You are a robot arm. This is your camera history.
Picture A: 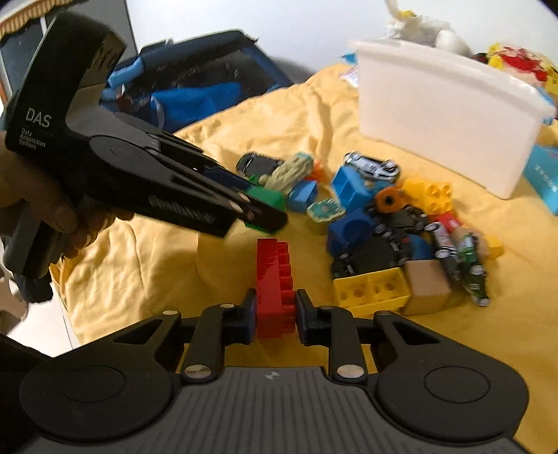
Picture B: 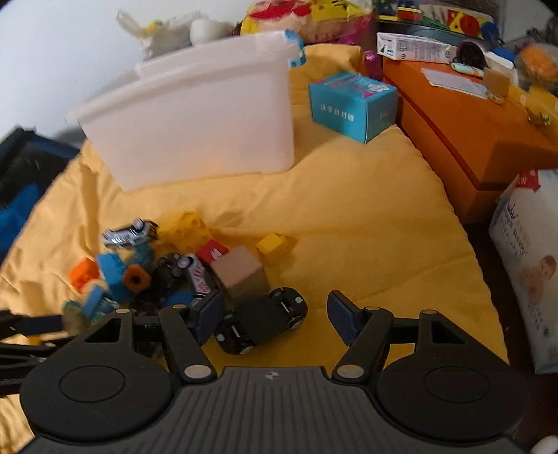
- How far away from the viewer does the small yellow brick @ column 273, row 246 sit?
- The camera is 20.2 centimetres from the small yellow brick @ column 273, row 246.
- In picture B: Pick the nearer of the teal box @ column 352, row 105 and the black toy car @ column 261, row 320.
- Looks like the black toy car.
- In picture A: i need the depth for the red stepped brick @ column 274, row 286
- It's roughly 12.8 centimetres from the lens.
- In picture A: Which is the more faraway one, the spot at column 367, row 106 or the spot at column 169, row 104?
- The spot at column 169, row 104, by depth.
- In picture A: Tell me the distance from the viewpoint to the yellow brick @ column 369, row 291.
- The depth is 16.1 centimetres.
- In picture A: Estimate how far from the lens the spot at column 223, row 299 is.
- Maybe 18.4 centimetres.
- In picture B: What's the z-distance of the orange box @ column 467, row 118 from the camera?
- The orange box @ column 467, row 118 sits about 17.7 centimetres away.
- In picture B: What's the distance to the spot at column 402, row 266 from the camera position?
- Roughly 18.5 centimetres from the viewpoint.
